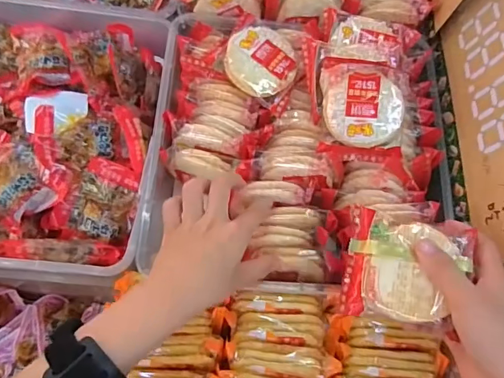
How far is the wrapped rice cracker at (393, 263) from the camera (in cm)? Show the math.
Edge pixels: (344, 266), (474, 266)
Actual size ~ 10.1 cm
Size in pixels = 474 - 344 = 130 px
Focal length ~ 440 px
Distance = focal length * actual size / size in pixels = 440 * 10.1 / 130 = 34.2 cm
